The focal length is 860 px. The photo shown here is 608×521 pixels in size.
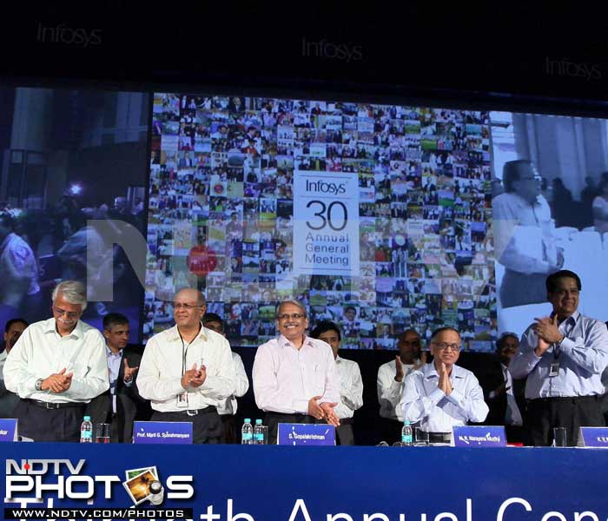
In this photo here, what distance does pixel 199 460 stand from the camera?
2986mm

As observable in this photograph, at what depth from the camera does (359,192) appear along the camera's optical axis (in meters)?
6.09

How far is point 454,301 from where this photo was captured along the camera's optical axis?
6062 millimetres

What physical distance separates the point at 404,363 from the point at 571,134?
2159 mm

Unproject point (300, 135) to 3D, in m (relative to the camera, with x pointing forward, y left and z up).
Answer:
(6.07, 0.02, 0.88)

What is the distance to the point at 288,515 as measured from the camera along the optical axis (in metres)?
2.98

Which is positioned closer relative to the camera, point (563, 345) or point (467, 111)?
point (563, 345)

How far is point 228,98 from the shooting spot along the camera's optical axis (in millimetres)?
6047

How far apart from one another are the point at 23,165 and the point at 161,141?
0.94m

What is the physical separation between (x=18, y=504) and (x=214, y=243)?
325 centimetres

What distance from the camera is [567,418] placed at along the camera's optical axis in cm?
427

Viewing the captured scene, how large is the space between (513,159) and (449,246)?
31.9 inches

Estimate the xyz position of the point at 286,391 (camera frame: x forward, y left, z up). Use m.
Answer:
(4.20, 0.09, -0.63)

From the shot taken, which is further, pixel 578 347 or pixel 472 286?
pixel 472 286

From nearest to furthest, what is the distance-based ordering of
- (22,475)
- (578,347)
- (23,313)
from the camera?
(22,475) < (578,347) < (23,313)

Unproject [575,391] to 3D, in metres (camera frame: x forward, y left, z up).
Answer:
(4.29, -1.35, -0.65)

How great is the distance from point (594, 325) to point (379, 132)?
237 centimetres

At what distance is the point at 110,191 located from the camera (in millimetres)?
5867

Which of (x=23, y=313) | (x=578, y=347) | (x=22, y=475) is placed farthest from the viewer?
(x=23, y=313)

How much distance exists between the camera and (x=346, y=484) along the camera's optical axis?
9.95 feet

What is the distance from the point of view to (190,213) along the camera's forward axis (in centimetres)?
592

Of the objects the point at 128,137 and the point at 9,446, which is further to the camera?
the point at 128,137

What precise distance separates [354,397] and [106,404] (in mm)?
1600
